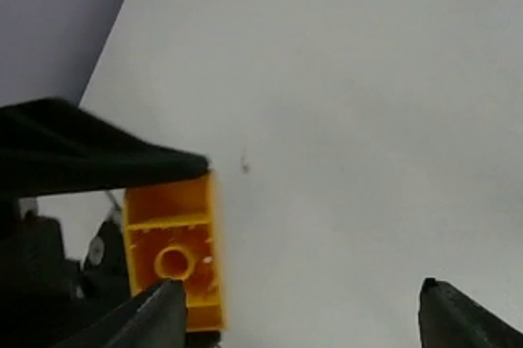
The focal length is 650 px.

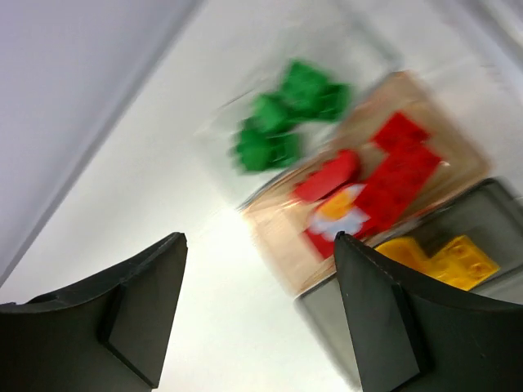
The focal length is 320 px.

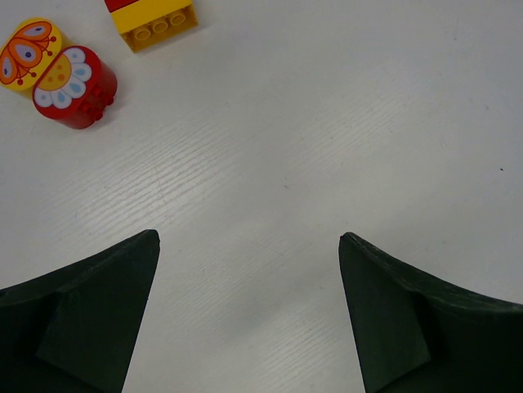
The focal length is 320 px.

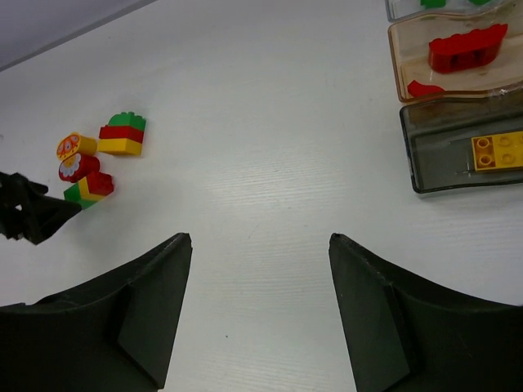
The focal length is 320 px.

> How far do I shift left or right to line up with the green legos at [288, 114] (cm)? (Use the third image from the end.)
right 2.4
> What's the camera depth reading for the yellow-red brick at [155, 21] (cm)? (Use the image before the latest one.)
26.0
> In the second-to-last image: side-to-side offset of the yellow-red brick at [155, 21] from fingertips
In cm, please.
left 8.0
